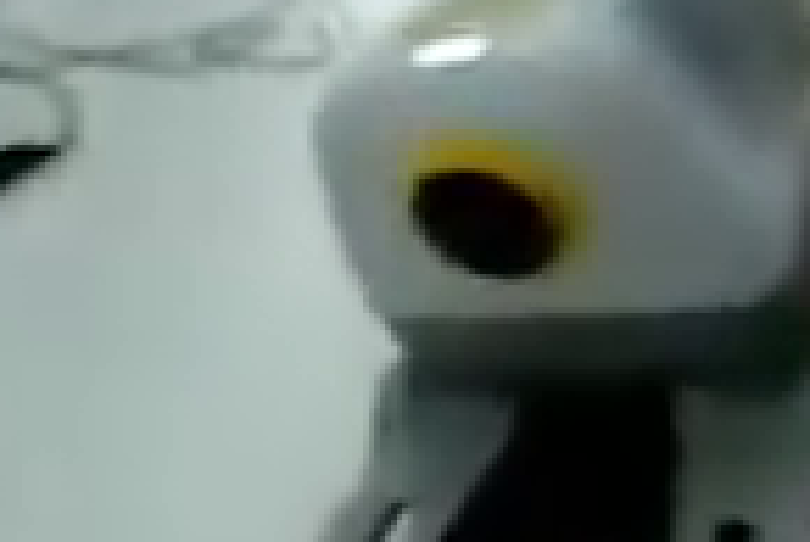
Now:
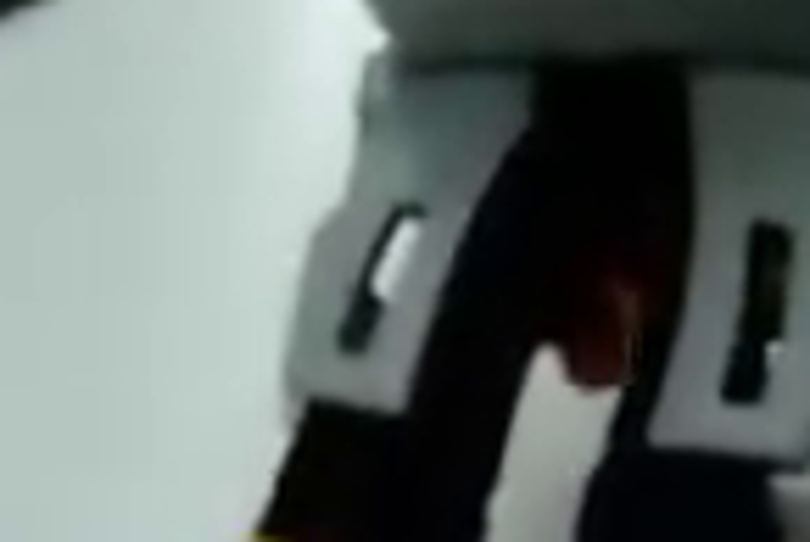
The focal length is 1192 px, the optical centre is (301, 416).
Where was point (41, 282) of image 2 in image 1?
[47, 488]
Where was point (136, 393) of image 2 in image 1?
out of view
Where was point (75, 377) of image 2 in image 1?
out of view
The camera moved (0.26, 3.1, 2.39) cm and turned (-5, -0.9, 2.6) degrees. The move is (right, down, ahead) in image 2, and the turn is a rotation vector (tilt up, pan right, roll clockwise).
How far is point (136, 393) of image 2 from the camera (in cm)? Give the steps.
Same point in image 1: out of view, so can't triangulate
Estimated depth ≈ 26.8 cm
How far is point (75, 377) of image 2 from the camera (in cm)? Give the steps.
Same point in image 1: out of view, so can't triangulate
Estimated depth ≈ 27.4 cm
